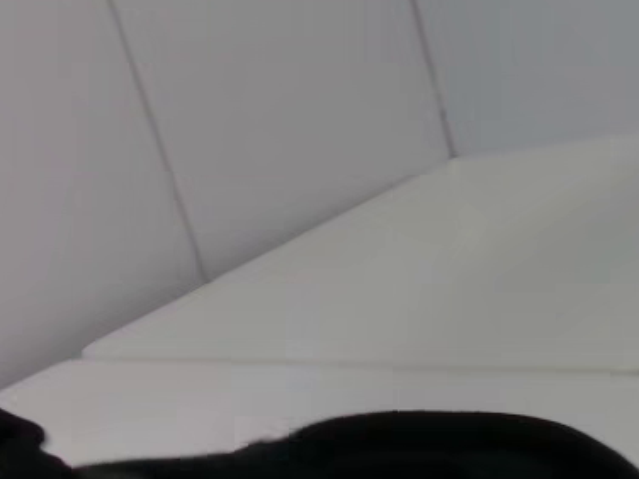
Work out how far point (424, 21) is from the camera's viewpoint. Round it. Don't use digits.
fifty inches
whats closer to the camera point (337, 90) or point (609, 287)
point (609, 287)
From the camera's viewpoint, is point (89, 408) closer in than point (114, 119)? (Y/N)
Y
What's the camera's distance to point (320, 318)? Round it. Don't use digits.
thirty-two inches
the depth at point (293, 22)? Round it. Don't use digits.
forty-five inches
